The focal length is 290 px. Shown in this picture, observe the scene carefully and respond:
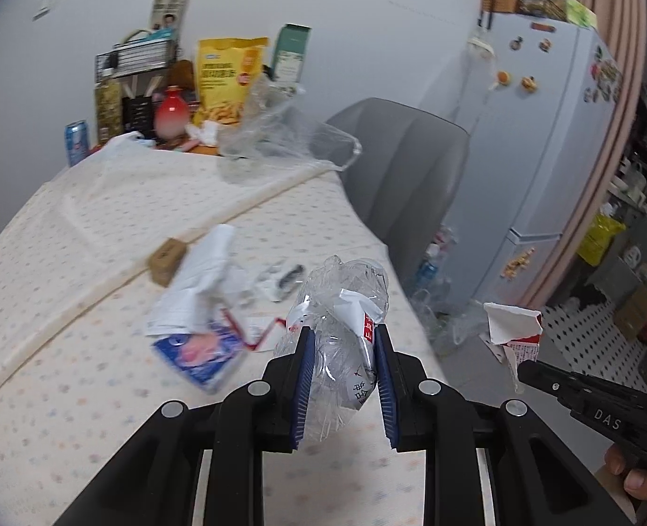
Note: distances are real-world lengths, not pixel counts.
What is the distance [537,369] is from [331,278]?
17.6 cm

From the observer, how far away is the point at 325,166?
562mm

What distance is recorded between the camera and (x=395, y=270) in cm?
73.5

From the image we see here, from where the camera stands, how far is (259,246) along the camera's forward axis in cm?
35.9

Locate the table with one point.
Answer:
[83, 252]

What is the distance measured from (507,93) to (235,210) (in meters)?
1.05

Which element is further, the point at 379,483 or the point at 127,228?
the point at 127,228

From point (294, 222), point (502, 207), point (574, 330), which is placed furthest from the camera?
point (574, 330)

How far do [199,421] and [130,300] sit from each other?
251mm

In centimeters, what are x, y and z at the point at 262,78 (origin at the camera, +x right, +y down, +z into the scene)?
(-10.5, -30.2, 40.1)

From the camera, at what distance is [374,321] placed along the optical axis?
11.6cm

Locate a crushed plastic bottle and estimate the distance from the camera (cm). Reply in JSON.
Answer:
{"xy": [342, 299], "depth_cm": 11.9}

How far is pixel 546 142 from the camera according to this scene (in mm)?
695

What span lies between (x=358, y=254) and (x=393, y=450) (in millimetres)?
249

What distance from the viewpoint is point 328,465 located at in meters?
0.17

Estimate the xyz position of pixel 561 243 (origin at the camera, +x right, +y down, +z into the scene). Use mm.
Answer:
(1113, -92, 1018)

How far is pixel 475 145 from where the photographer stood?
3.277ft

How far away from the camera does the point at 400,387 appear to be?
0.08 meters
